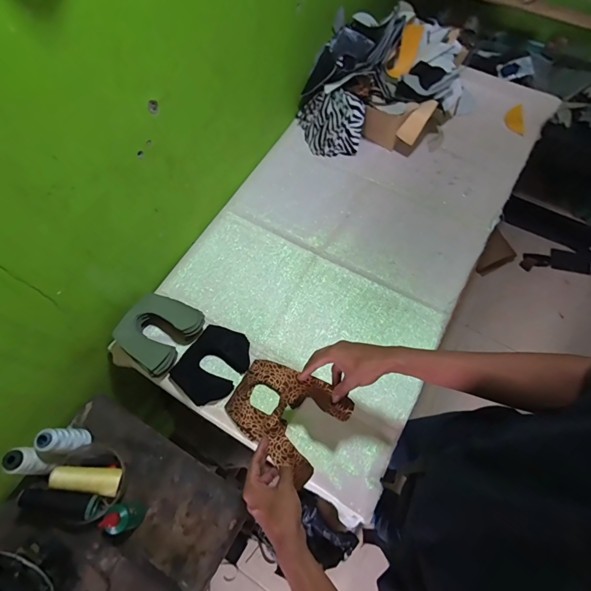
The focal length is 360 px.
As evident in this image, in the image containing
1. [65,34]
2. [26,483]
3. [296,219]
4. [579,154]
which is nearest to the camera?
[65,34]

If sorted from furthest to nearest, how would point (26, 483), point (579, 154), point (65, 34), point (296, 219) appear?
point (579, 154)
point (296, 219)
point (26, 483)
point (65, 34)

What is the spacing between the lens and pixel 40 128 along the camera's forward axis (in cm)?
45.0

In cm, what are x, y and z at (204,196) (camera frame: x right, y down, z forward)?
(-20.8, -22.7, 82.8)

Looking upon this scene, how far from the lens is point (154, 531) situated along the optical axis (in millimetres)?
644

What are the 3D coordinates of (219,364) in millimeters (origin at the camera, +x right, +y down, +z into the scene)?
(-157, 143, 751)

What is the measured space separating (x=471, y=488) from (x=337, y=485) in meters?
0.35

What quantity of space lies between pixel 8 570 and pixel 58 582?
129 millimetres

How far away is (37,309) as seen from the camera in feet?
1.89

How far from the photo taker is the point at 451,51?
93.3cm

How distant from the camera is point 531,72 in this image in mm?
1104

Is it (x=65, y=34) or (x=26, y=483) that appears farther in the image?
(x=26, y=483)

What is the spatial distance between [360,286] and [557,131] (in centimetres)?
84.9

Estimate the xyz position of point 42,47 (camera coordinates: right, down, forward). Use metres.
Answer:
(-0.284, -0.278, 0.407)

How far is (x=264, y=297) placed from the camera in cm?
81.7

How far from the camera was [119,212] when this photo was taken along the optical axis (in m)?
0.63

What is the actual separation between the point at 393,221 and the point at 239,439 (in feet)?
2.02

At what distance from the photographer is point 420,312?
2.606 feet

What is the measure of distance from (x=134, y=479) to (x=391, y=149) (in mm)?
955

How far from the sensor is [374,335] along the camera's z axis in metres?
0.78

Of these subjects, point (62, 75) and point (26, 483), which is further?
point (26, 483)

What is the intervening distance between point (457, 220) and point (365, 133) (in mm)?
328
